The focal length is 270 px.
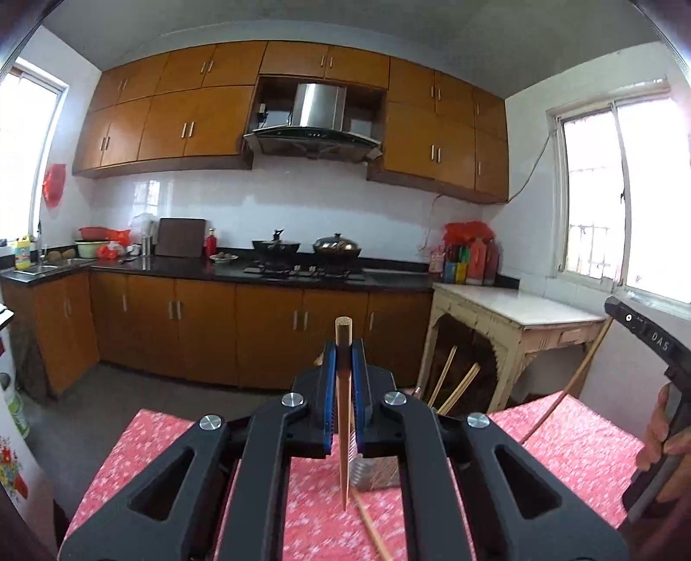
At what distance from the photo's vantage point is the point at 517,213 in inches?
67.42

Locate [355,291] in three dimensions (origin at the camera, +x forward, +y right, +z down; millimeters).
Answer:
(1492, 58, 58)

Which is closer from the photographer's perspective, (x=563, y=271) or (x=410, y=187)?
(x=563, y=271)

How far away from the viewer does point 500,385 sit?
86.6cm

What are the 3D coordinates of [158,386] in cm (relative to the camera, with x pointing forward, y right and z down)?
(130.0, -119.1, 68.0)

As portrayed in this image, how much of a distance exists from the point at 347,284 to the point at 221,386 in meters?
1.054

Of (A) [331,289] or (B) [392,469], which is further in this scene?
(A) [331,289]

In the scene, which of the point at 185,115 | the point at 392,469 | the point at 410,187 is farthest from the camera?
the point at 410,187

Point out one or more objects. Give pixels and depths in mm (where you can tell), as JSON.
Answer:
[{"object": "metal holder", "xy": [375, 473], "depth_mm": 354}, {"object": "wooden chopstick", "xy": [343, 414]}, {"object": "counter", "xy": [583, 449]}]

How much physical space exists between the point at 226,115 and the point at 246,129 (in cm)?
18.2

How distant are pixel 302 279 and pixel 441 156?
1.267m

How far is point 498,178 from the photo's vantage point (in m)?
1.754

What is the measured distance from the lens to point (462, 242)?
1955 millimetres

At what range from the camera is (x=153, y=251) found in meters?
1.687

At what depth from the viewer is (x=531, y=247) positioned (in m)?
1.584

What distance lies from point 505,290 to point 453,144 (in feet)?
3.591

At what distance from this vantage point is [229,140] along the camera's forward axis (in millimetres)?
1388

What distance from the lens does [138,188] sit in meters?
1.623
